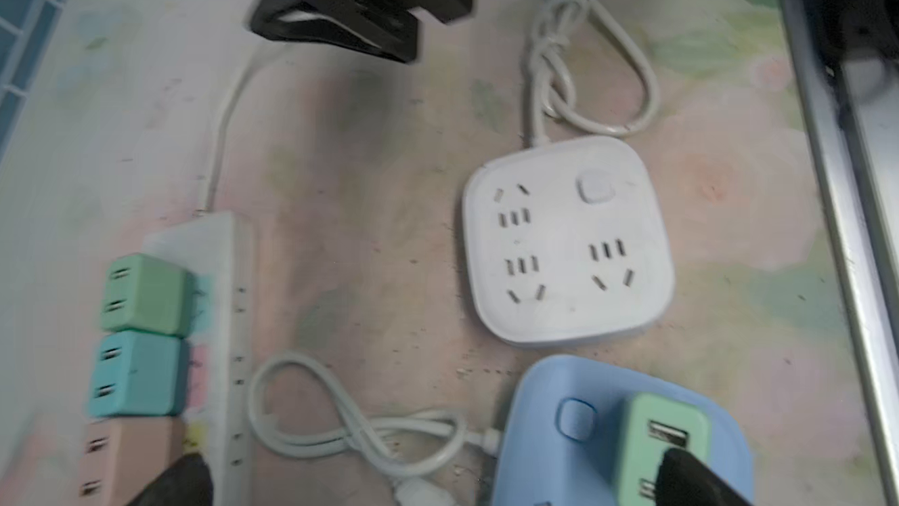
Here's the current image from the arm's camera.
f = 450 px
Q: Going from the bottom of the image toward the top, which do you get to later: the blue socket block at <542, 473> or the white square socket block at <567, 241>?
A: the white square socket block
Q: Cutting away the image from the bottom up, is the blue socket block at <542, 473> gone before the white square socket block at <567, 241>?
A: yes
Q: Which direction, left or right, do you sweep the blue socket block at <542, 473> to get it farther from the gripper, as the camera sees it?
A: right
